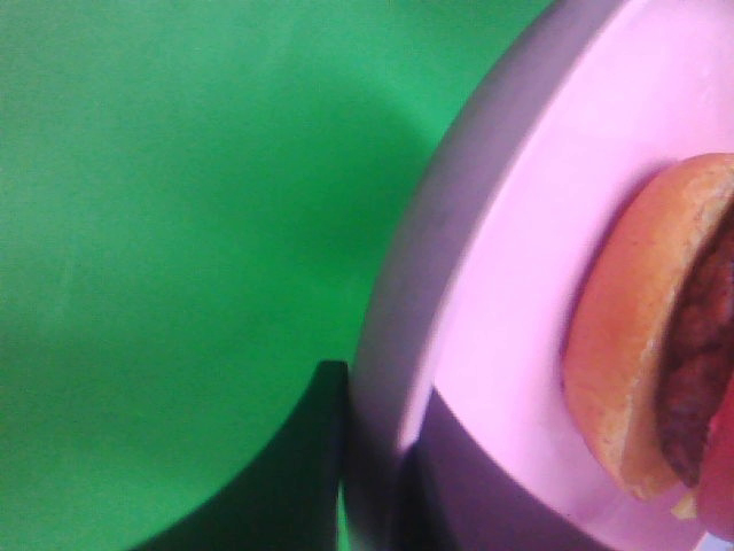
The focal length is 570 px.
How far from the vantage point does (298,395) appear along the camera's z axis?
0.304m

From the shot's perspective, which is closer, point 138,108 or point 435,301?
point 435,301

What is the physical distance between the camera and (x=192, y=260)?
24.1cm

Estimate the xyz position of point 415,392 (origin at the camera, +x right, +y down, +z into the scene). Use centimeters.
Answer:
(0.7, 2.0, 8.4)

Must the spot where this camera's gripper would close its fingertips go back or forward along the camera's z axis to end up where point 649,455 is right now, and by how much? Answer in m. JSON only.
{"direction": "forward", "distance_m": 0.026}

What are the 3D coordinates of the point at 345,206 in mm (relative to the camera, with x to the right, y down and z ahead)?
(-10, -24, 285)

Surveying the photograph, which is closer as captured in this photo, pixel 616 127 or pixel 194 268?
pixel 616 127

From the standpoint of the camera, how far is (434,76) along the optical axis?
29.8cm

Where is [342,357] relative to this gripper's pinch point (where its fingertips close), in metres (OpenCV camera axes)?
(-0.014, 0.026, 0.196)

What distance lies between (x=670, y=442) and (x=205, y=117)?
19.0cm

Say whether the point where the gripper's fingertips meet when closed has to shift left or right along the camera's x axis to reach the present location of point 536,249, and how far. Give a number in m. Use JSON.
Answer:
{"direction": "right", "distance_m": 0.040}

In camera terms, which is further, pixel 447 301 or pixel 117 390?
pixel 117 390

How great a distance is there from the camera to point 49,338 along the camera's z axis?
8.44 inches

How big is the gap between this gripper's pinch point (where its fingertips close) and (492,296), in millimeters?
39

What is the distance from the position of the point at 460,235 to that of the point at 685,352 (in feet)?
0.279

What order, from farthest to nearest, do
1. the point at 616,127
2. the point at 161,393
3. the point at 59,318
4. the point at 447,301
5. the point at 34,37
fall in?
the point at 161,393
the point at 59,318
the point at 34,37
the point at 616,127
the point at 447,301

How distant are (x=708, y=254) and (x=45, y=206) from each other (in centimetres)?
20.4

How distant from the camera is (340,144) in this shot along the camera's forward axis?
0.892ft

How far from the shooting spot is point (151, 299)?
0.770 ft

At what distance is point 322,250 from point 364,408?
0.643 feet

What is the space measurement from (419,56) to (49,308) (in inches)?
7.88

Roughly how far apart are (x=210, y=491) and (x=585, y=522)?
7.22 inches

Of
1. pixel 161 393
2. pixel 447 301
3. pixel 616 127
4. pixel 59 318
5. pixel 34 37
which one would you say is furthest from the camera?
pixel 161 393

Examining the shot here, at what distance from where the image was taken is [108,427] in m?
0.240

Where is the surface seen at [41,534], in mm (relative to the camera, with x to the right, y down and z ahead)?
(-132, 114, 235)

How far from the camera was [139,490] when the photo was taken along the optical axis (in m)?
0.259

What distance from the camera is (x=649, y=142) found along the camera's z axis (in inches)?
5.78
